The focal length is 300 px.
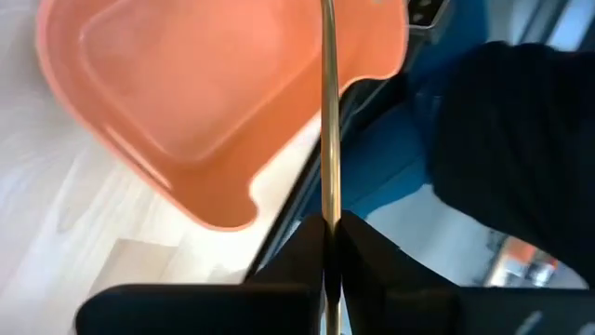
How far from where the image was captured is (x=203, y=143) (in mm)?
235

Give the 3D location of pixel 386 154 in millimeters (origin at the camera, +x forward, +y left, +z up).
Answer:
(555, -159, 30)

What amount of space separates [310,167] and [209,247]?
131mm

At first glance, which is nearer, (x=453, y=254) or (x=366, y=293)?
(x=366, y=293)

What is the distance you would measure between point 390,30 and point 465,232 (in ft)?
10.485

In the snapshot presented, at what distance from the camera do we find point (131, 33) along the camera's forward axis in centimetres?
18.1

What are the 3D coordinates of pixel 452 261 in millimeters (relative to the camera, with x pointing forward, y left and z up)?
(2975, -1512, -900)

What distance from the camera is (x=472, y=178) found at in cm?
57.0

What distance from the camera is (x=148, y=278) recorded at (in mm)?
249

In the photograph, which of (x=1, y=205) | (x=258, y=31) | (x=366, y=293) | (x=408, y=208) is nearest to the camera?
(x=366, y=293)

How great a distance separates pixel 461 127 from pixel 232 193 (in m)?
0.507

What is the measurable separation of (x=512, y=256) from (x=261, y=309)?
3463 mm

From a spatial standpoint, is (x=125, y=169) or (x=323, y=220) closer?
(x=323, y=220)

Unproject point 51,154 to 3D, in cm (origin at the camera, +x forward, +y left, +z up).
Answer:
(17.6, 14.7, 0.9)

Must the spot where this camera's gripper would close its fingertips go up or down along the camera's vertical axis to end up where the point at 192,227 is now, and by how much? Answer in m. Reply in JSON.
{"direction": "down", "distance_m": 0.030}

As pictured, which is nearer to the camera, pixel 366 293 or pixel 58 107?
pixel 366 293

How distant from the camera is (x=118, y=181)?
0.206 m

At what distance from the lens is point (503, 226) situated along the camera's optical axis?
56.8 centimetres

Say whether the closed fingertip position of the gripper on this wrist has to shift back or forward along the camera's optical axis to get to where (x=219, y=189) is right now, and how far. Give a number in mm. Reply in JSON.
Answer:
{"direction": "forward", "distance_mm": 107}

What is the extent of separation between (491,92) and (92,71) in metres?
0.597

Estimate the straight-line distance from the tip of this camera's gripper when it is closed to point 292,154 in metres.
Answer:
0.203

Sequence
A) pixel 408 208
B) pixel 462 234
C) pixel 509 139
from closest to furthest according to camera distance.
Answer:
pixel 509 139 → pixel 408 208 → pixel 462 234

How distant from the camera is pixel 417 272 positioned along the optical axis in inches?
2.48

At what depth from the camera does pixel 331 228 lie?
0.094m

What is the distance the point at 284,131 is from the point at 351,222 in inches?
5.86

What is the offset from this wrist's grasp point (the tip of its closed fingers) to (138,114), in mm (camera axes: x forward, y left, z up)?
(89, 117, 56)

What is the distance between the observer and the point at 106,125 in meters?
0.188
